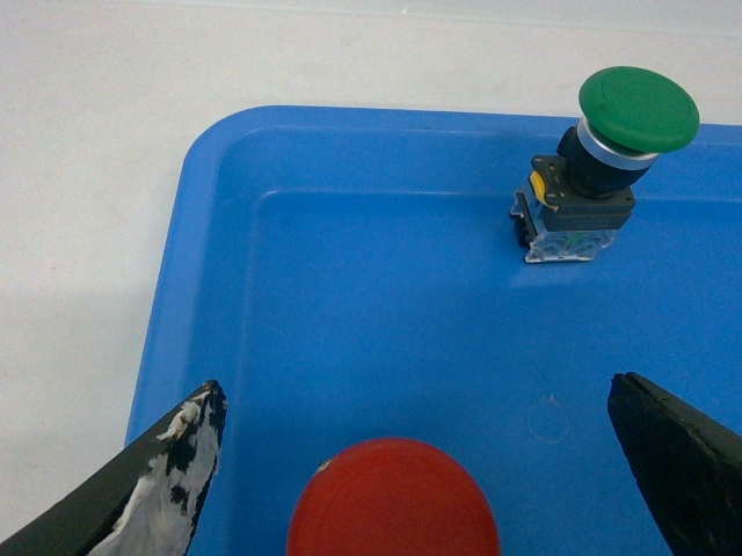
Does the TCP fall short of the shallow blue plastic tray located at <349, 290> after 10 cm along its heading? nope
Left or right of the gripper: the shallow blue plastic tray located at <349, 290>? left
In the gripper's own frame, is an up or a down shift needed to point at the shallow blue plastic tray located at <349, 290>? down
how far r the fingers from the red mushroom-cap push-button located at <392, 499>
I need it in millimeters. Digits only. 26
